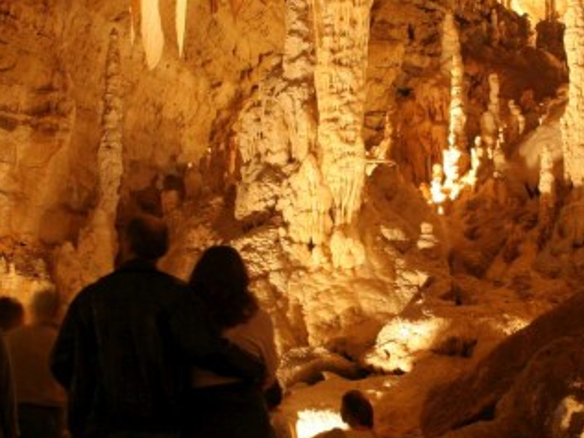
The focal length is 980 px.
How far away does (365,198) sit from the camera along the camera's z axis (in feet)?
49.3

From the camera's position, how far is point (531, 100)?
20.0m

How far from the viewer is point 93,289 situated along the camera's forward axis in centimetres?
347

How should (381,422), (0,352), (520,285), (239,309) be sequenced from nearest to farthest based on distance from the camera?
(239,309)
(0,352)
(381,422)
(520,285)

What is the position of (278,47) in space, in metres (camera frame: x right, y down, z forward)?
(-0.24, -3.29, 18.96)

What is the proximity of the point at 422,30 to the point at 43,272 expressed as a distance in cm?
950

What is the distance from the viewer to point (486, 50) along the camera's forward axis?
2157cm

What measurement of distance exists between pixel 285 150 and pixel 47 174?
4.62 meters

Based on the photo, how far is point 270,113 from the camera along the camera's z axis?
49.3ft

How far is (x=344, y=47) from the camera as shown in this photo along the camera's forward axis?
1440 centimetres

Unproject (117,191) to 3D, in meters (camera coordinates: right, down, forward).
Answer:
(-2.95, -0.47, 17.12)

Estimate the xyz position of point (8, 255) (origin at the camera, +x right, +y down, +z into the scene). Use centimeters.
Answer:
(-453, 61, 1633)

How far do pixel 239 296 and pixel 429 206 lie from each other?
41.6 ft

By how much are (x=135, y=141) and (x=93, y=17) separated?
334 centimetres

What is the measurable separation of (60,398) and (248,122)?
406 inches

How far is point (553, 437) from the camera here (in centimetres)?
636

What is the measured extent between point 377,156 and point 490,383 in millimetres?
10256

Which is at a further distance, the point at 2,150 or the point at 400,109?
the point at 400,109

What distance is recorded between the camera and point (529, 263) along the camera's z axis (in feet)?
49.3

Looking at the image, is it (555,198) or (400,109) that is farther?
(400,109)

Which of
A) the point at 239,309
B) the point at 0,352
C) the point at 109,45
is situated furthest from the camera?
the point at 109,45

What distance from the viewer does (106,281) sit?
346 cm

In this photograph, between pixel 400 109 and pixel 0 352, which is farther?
pixel 400 109
